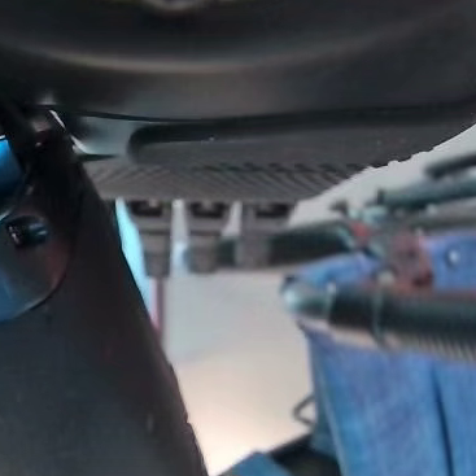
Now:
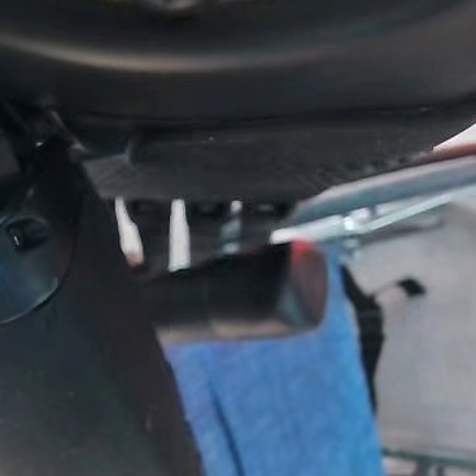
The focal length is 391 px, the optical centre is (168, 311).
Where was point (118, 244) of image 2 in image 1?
on the gripper
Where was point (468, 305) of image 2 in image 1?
out of view
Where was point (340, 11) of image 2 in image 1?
on the gripper
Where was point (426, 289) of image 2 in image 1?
out of view
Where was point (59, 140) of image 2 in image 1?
on the gripper
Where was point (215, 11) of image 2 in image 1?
on the gripper
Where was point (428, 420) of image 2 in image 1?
out of view
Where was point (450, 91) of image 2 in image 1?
on the gripper
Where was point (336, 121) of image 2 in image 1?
on the gripper
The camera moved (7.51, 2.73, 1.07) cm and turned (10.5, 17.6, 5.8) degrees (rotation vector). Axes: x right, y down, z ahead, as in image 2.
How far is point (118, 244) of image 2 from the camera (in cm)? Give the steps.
Match in image 1: it moves with the camera, so can't triangulate
Estimated depth ≈ 6.4 cm
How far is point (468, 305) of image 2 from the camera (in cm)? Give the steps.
Match in image 1: out of view, so can't triangulate
Estimated depth ≈ 62.6 cm
